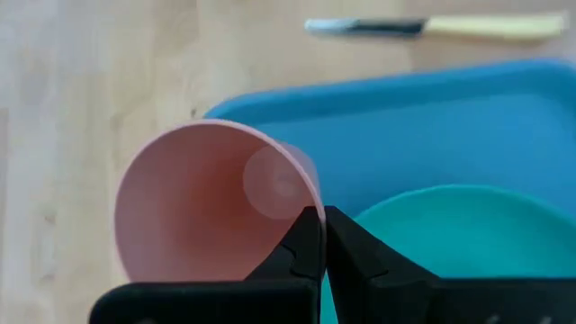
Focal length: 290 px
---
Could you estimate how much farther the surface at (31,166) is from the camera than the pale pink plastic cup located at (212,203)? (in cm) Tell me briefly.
By about 10.3 cm.

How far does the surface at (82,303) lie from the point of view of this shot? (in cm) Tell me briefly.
Close to 22.4 cm.

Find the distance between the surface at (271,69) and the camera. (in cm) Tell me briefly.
It's 24.8 cm away.

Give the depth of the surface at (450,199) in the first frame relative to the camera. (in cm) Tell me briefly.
Close to 18.9 cm.

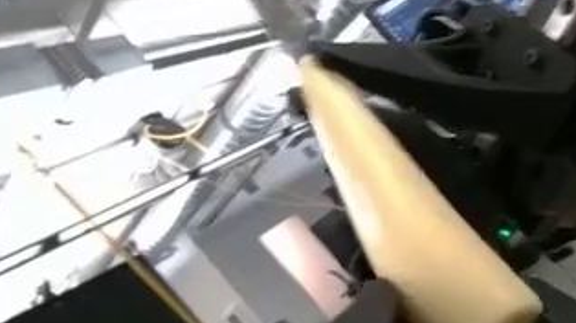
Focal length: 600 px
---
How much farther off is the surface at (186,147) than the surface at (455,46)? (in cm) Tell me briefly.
Roughly 460.7 cm.

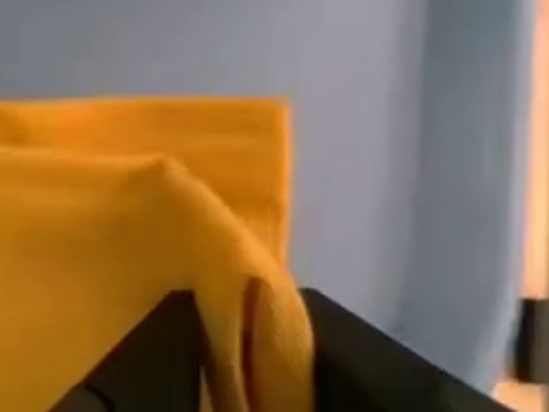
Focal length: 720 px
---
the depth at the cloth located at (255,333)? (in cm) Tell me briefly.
That's 9.3 cm.

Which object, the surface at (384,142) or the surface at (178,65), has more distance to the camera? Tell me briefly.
I'd go with the surface at (384,142).

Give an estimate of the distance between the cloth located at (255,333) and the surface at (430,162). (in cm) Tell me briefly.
The distance is about 11.5 cm.

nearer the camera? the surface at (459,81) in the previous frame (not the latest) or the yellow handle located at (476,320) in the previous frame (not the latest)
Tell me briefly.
The yellow handle located at (476,320) in the previous frame (not the latest) is nearer.

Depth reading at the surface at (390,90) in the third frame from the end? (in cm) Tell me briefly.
Estimated at 21.3 cm.

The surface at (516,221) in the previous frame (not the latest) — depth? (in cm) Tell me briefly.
That's 20.8 cm.

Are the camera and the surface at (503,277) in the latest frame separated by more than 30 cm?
no

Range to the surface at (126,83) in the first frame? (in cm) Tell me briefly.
Depth: 25.6 cm.

